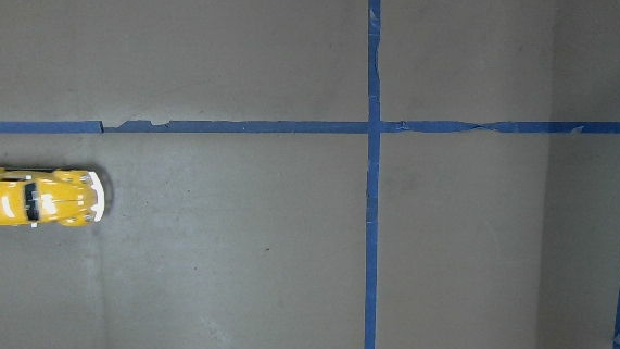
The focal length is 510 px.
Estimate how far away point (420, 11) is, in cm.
42.1
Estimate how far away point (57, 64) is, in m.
0.420
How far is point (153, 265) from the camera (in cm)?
45.5
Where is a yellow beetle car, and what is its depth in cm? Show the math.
Pixel: (37, 196)
Edges: (51, 220), (53, 169)
Size in pixels = sqrt((53 - 51)**2 + (220 - 169)**2) = 51 px
Real size ~ 4.4 cm
Depth = focal length * real size / size in pixels = 510 * 4.4 / 51 = 44.0 cm
